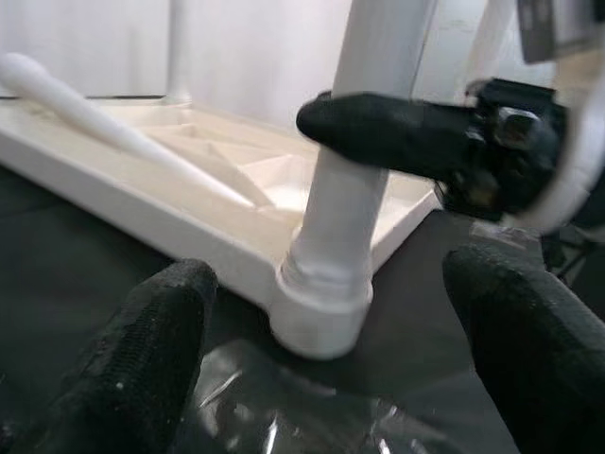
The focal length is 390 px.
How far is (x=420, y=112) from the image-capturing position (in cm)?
14.6

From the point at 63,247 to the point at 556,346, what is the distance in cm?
29.8

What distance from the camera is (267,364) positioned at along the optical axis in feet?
0.685

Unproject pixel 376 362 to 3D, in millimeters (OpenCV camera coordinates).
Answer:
(41, 79, 225)

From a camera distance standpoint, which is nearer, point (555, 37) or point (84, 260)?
point (555, 37)

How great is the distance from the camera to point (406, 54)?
0.507 feet

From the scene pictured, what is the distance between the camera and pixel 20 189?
334 mm

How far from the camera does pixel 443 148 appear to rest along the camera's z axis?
0.145m

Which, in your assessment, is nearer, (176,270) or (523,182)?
(176,270)

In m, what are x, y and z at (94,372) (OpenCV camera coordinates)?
(-0.032, 0.022, 0.057)

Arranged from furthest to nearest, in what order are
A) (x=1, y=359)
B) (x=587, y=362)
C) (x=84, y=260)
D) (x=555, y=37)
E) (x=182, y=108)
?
(x=182, y=108)
(x=84, y=260)
(x=1, y=359)
(x=555, y=37)
(x=587, y=362)

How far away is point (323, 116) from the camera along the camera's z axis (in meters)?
0.153

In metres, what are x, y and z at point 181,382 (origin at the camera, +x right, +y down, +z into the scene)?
(-0.024, 0.030, 0.074)

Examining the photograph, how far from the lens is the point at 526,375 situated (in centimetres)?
6.7

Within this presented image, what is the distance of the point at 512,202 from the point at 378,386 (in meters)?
0.119

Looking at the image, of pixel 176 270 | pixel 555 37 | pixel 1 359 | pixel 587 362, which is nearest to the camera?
pixel 587 362

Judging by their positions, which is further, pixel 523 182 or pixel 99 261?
pixel 99 261

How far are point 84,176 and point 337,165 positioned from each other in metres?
0.223

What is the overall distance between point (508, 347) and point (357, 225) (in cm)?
11.6

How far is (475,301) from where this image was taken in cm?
8.4

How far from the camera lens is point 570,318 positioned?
0.207ft

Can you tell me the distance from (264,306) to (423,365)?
101 millimetres

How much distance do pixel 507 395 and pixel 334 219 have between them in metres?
0.120
